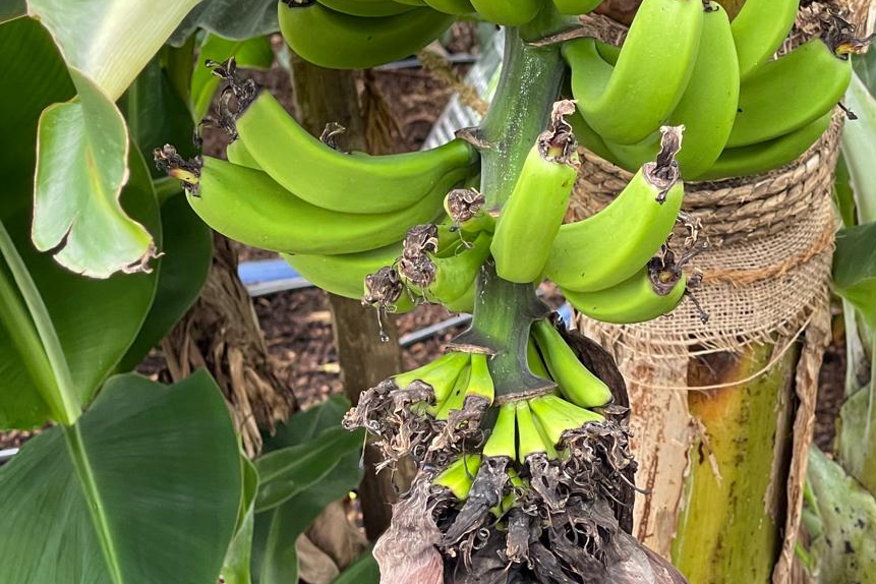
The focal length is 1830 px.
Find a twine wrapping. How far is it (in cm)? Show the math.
Location: (735, 256)
Endpoints: (602, 342), (831, 196)
Apparent span = sqrt((831 - 602)^2 + (342 - 196)^2) = 272 px
Real span ≈ 20.2 cm
Distance from the camera = focal length * real span / apparent span = 1830 * 20.2 / 272 = 135.9 cm
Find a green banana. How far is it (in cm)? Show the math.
Location: (284, 212)
Endpoints: (170, 173), (427, 220)
Apparent span = sqrt((427 - 170)^2 + (220 - 173)^2) = 261 px
Real span ≈ 15.9 cm
Distance from the camera = focal length * real span / apparent span = 1830 * 15.9 / 261 = 111.5 cm
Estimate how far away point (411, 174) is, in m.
1.121
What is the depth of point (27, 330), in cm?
171.1
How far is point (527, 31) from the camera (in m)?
1.126
